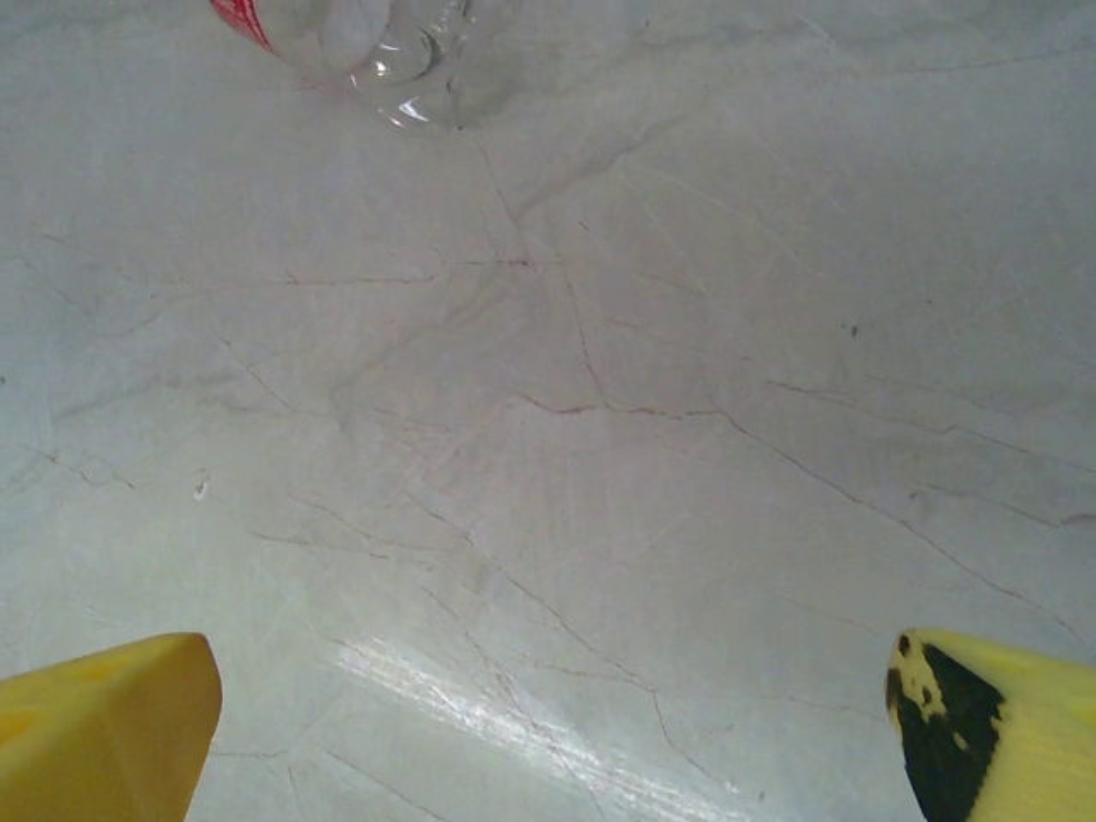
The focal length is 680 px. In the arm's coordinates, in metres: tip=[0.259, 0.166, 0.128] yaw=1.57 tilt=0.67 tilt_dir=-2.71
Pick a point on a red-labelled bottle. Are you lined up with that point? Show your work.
Red-labelled bottle: at (363, 41)
Spot straight below the gripper: (672, 580)
Offset right in the picture ≈ -0.078 m
Offset up in the picture ≈ 0.162 m
Picture right, in the arm's axes = (cos(yaw), sin(yaw)) = (cos(1.57), sin(1.57)) = (0.001, 1.000)
Picture up, in the arm's axes = (-sin(yaw), cos(yaw)) = (-1.000, 0.001)
Move = offset right * picture right + offset up * picture up = -0.078 * (0.001, 1.000) + 0.162 * (-1.000, 0.001) = (-0.162, -0.078) m
New position = tip + move = (0.259, 0.166) + (-0.162, -0.078) = (0.097, 0.088) m
Distance to move = sqrt((-0.162)^2 + (-0.078)^2) = 0.180 m
Lined up (within 0.02 m)? 0.180 >= 0.02, so no
